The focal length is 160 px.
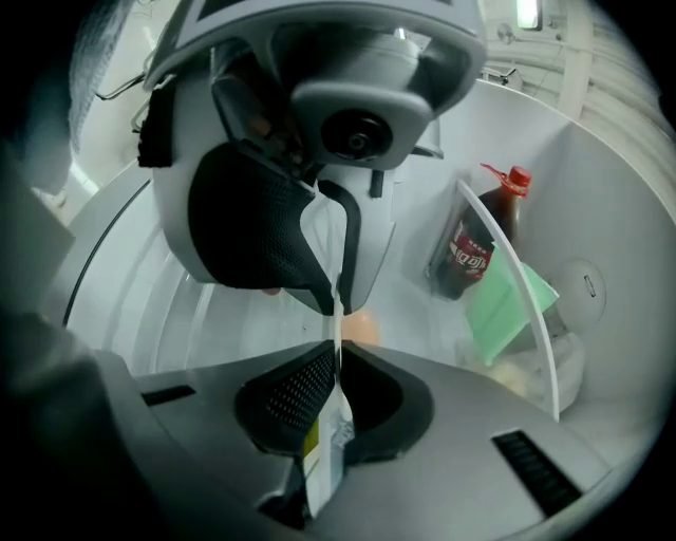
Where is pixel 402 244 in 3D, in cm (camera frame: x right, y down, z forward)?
(13.7, -5.0, 32.9)

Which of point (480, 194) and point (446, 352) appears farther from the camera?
point (446, 352)

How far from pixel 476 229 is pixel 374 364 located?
0.240 metres

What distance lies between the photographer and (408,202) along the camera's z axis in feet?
0.789

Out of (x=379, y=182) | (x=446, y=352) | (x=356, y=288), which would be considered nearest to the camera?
(x=379, y=182)

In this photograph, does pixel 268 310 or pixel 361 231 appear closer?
pixel 361 231

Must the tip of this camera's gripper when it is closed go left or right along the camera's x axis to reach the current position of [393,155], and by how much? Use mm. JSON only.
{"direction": "right", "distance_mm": 29}

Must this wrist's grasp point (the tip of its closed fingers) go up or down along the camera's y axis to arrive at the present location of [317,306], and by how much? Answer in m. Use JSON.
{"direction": "up", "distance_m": 0.023}

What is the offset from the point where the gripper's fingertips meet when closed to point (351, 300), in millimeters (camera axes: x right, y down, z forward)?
(16, -28, 14)

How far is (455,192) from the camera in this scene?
0.210m

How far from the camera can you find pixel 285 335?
0.404 meters

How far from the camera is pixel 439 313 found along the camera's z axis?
352mm

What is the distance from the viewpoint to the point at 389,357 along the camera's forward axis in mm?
65

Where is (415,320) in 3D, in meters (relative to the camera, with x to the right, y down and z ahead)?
(0.187, 0.130, 0.360)

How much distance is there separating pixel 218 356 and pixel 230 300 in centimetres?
16.7

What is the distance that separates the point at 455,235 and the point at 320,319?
1.196ft

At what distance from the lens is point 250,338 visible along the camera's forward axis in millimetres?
407

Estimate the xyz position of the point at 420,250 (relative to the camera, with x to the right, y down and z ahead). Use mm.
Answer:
(186, -38, 341)

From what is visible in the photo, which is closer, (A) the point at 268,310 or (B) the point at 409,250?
(B) the point at 409,250

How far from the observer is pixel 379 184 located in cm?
9.2

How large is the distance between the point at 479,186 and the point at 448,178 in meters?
0.063

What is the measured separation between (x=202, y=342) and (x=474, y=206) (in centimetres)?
58.6

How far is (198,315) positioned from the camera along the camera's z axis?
160 mm

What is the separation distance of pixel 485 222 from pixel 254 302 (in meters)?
0.574

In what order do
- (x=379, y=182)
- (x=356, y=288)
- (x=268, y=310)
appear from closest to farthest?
(x=379, y=182) < (x=356, y=288) < (x=268, y=310)

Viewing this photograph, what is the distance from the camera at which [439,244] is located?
31.0 centimetres

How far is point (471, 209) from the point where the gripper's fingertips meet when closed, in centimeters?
25.3
